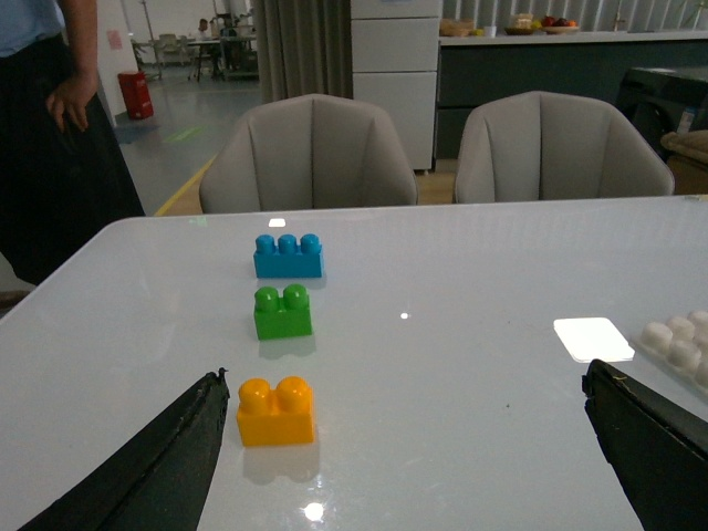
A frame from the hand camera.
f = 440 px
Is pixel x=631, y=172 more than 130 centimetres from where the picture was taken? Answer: No
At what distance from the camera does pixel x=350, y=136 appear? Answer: Roughly 100.1 centimetres
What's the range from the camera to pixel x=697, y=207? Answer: Roughly 82.6 centimetres
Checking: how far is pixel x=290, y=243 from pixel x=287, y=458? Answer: Roughly 30.9 centimetres
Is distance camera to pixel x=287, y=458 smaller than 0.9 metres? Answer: Yes
